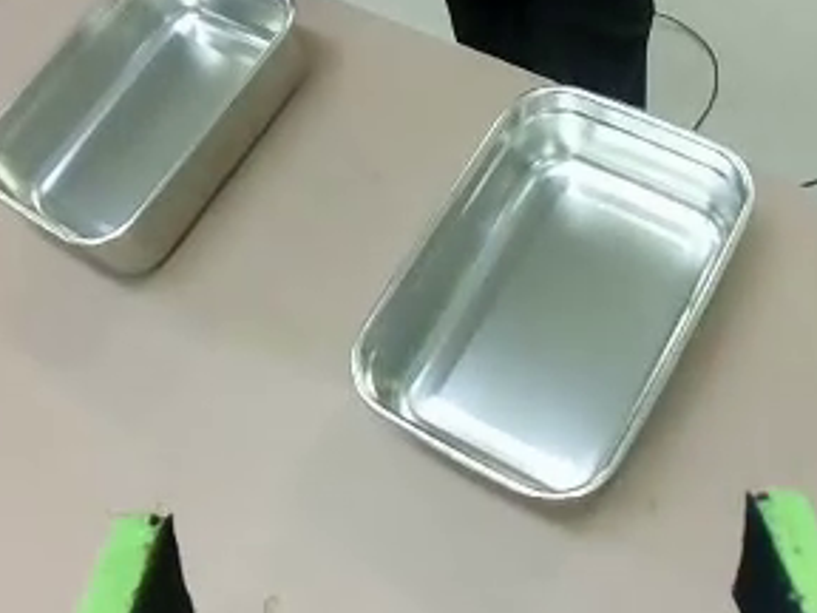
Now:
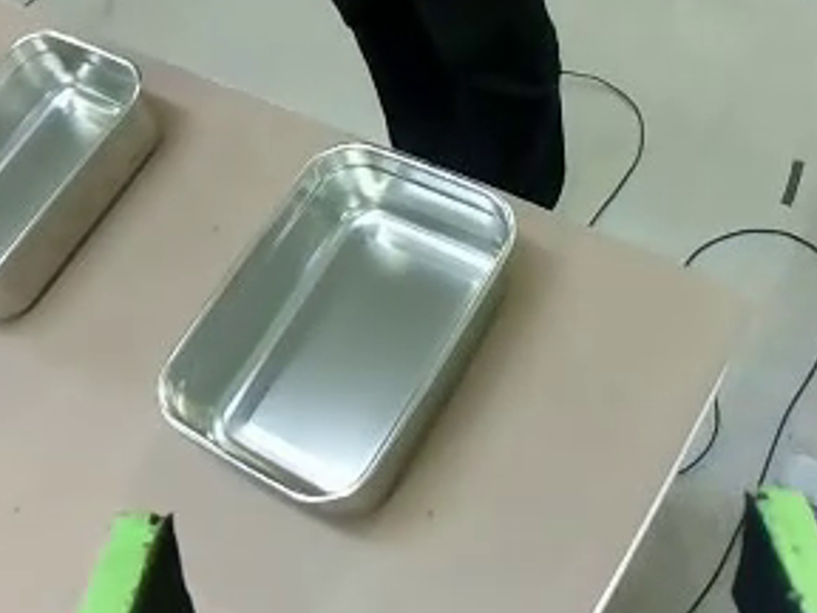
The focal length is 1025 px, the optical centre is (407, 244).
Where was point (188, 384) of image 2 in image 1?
[378, 357]
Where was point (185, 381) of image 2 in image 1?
[376, 354]
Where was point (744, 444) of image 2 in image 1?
out of view
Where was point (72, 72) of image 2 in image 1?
out of view
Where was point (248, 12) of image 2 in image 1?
out of view
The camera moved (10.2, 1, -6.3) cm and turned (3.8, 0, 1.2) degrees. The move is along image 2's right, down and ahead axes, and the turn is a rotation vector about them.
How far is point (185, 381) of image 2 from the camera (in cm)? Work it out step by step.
Same point in image 1: (376, 354)
Lens distortion: small
Corrected for the turn = (376, 354) rotated by (-3.8, 0, -1.2) degrees = (379, 424)
Shift in x = 379 - 185 = 194 px
Pixels from centre = 379 - 407 = -28 px
Depth = (focal length · move right - pixels from centre · move ahead) / shift = (1025 · 10.2 - (-28) · (-6.3)) / 194 = (10455 - 176.4) / 194 = 10278.6 / 194 = 53.0 cm
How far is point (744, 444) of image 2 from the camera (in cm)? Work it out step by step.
Same point in image 1: out of view, so can't triangulate
Depth by eye ≈ 136.5 cm
